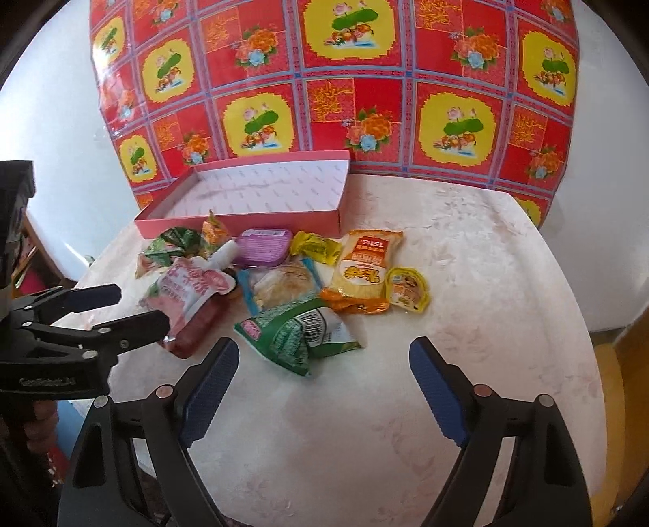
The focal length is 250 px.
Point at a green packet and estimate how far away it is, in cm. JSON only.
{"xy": [300, 330], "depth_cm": 13.1}
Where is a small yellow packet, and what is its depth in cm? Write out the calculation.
Location: (321, 249)
Edge pixels: (312, 259), (319, 235)
Span in pixels = √((319 − 312)² + (259 − 235)²) = 25 px
Actual span ≈ 2.1 cm
Distance = focal length × actual span ÷ span in pixels = 250 × 2.1 ÷ 25 = 21.0 cm
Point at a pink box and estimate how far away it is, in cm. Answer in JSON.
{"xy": [294, 191], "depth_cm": 31.4}
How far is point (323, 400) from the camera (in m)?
0.136
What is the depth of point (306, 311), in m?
0.144
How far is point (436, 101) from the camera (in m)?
0.249
